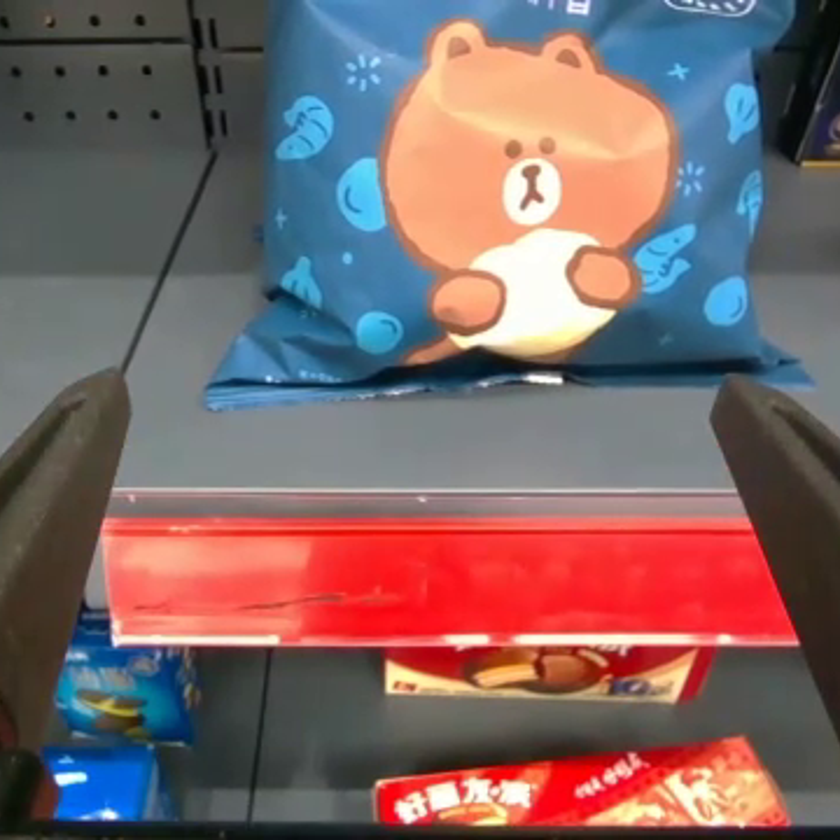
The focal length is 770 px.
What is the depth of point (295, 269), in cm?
24.5
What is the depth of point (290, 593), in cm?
23.4
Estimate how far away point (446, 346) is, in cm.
24.1
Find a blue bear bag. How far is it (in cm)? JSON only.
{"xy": [512, 199], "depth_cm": 22.5}
